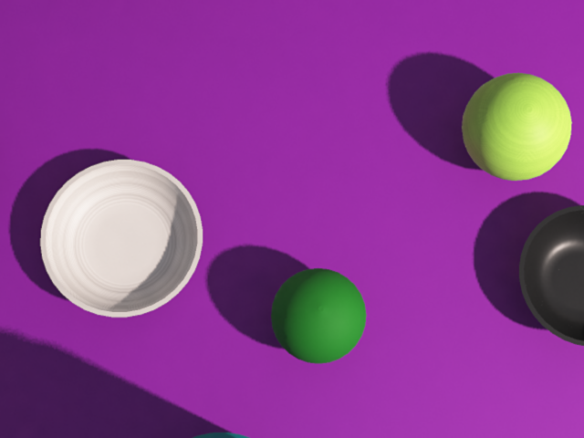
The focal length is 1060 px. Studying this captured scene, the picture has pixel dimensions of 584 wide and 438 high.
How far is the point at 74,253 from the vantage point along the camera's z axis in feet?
2.174

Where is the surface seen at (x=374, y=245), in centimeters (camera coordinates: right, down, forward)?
(5.2, 1.7, 67.5)

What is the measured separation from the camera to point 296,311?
611 mm

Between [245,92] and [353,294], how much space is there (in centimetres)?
16.1

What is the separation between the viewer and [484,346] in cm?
66.2

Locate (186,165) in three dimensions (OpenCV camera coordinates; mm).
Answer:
(-68, -34, 684)

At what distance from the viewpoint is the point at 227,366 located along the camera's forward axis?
65.5 cm

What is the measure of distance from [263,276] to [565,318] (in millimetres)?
190

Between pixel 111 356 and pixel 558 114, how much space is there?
1.011 feet

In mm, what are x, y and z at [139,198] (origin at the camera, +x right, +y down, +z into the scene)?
(-96, -13, 673)

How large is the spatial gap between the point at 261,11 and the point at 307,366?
23.7 centimetres

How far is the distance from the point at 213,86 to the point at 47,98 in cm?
10.7

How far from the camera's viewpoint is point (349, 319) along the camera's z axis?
613mm

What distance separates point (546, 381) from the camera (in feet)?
2.160

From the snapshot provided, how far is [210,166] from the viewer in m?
0.684

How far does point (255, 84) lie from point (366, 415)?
0.225 m

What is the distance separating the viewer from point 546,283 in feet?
2.193

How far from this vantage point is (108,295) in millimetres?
655
